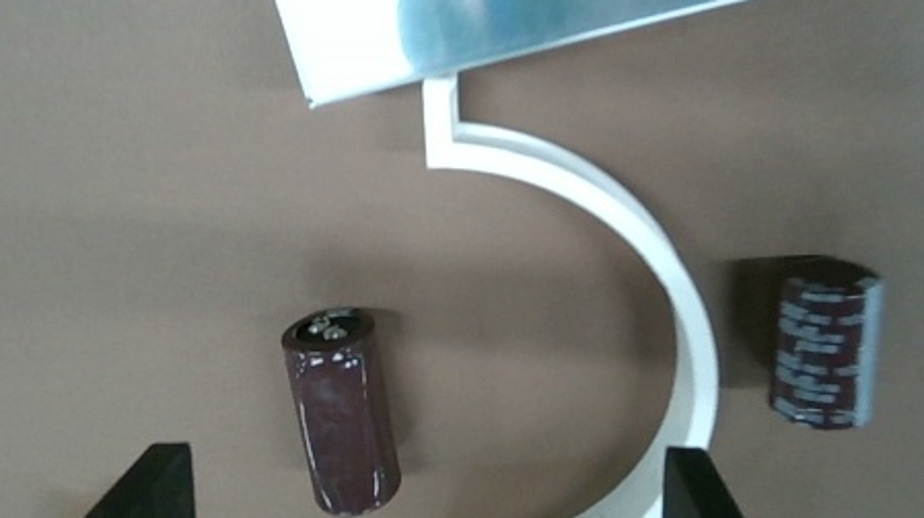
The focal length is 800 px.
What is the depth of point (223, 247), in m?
0.26
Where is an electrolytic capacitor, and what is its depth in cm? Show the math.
Position in the image: (342, 412)
Edges: (322, 310), (366, 511)
Apparent size = sqrt((366 - 322)^2 + (511 - 310)^2) = 206 px
Physical size: about 6.6 cm
Distance = focal length * physical size / apparent size = 800 * 6.6 / 206 = 25.6 cm
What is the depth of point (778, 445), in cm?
27.5
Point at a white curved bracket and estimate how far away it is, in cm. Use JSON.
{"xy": [688, 315], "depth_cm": 23.6}
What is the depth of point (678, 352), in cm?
26.6
